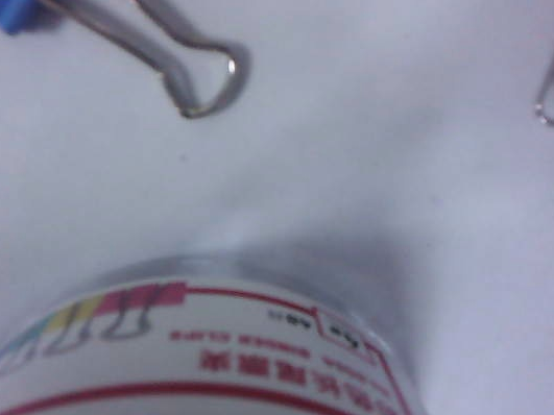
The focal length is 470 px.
Prompt: From where the camera is, is point (44, 391) the more distant one compared to point (437, 325)? Reply YES or NO.
Response: NO

Prompt: Camera distance of point (273, 382)? Answer in a sentence.
Response: That's 6.6 cm.

Prompt: is the camera less than 10 cm away from point (254, 372)
Reply YES or NO.
Response: YES

Prompt: which one is more distant point (361, 414) or point (475, 203)
Answer in a sentence.
Response: It would be point (475, 203).

